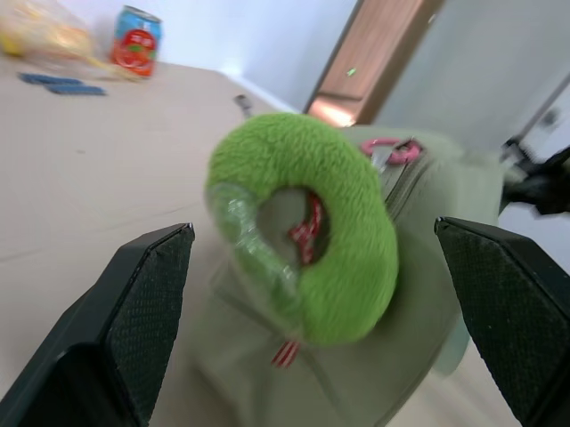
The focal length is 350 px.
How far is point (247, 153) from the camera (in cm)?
11.1
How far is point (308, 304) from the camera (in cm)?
10.3
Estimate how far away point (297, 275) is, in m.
0.107
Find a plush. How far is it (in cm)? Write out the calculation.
Position in the image: (329, 302)
Edges: (257, 115), (362, 336)
Apparent size = √((362 - 257)² + (336 - 115)²) = 245 px
True size ≈ 7.9 cm
Depth = focal length · true size / apparent size = 350 · 7.9 / 245 = 11.3 cm
